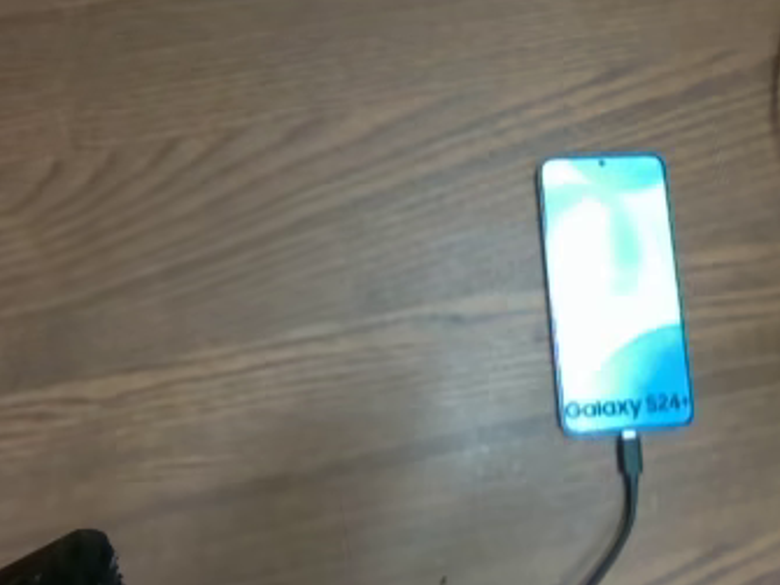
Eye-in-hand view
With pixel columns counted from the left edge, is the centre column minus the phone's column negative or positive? negative
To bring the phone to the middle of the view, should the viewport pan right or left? right
